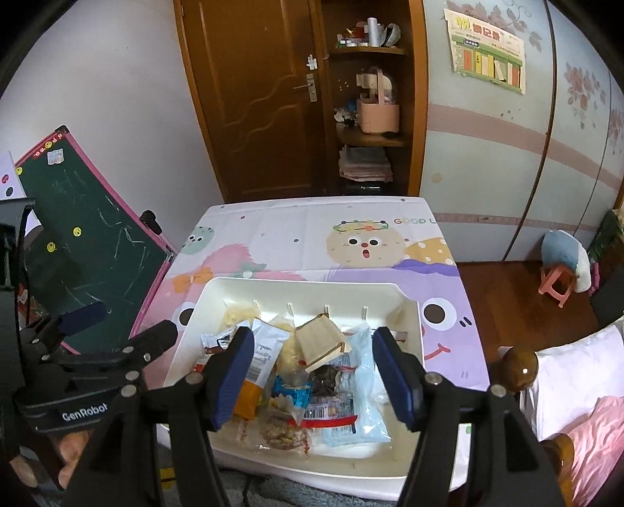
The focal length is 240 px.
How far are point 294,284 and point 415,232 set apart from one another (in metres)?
0.33

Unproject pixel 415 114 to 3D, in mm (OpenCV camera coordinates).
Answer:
(387, -578, 699)

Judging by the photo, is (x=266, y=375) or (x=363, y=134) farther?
(x=363, y=134)

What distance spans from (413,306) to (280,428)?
8.88 inches

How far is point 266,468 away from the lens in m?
0.22

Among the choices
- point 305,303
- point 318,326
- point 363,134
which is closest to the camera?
point 318,326

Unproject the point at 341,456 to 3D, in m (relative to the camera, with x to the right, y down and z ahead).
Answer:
(0.036, 0.237, 0.232)

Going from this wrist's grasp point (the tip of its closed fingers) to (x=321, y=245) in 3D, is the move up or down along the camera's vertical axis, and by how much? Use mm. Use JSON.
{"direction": "up", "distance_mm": 85}

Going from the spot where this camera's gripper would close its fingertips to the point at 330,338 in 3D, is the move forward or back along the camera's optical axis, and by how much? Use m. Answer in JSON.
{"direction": "forward", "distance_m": 0.158}

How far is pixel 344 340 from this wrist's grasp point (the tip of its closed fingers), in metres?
0.15

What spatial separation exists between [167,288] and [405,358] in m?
0.54

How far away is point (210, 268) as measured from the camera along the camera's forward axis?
1.645 ft

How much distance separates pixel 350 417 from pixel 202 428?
20.8 centimetres

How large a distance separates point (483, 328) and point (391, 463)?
42.47 inches

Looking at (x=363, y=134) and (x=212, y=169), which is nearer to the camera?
(x=363, y=134)

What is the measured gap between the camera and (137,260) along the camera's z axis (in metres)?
0.63

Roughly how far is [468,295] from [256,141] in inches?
64.35

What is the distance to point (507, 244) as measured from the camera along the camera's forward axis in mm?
1109

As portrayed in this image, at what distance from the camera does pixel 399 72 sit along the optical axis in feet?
2.27

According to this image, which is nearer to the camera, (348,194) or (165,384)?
(165,384)

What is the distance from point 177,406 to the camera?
6.0 centimetres

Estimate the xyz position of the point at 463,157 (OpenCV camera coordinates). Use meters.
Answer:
(0.658, -0.482, 0.806)

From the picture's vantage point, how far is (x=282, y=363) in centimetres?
29.2

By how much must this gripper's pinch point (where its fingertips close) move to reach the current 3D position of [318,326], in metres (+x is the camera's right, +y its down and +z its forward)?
(0.006, 0.045, 0.201)

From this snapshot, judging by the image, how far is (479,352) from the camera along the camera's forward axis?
0.977 feet

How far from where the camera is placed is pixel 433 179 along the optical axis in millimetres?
912

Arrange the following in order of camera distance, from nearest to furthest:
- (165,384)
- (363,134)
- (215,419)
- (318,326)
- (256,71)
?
(215,419) < (165,384) < (318,326) < (363,134) < (256,71)
